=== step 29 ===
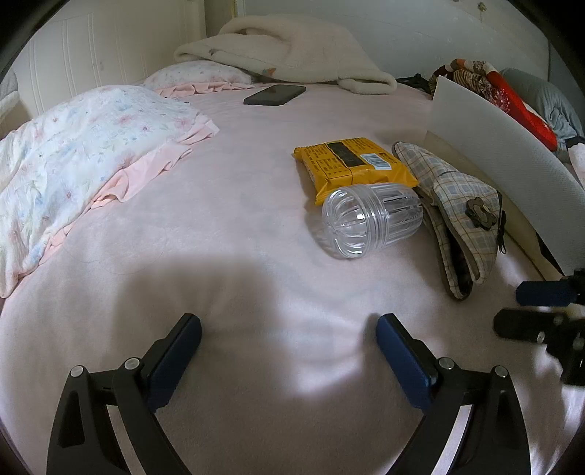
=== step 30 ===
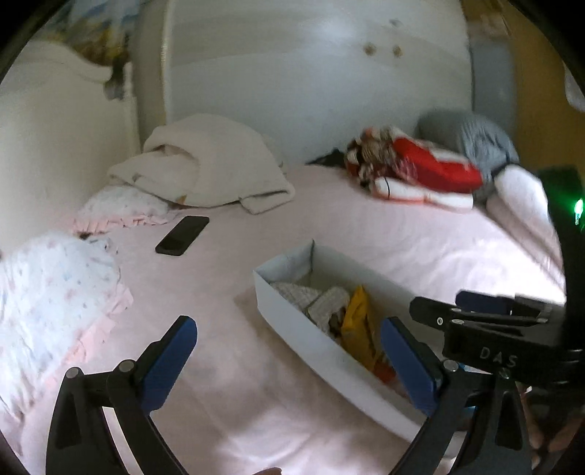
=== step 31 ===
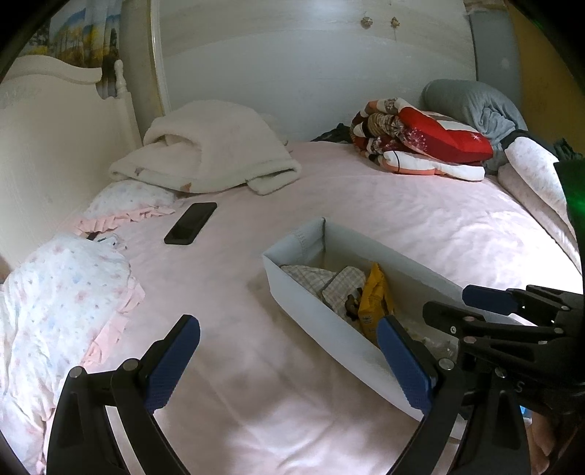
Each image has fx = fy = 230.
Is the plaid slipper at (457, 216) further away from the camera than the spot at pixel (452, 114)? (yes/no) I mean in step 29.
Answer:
No
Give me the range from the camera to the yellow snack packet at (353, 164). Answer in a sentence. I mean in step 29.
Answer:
Its depth is about 14.7 centimetres.
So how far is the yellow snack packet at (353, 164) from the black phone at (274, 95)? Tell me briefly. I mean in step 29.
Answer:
Around 34.5 centimetres, point to point.
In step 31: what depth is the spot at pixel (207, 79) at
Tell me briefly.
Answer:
80.3 centimetres.
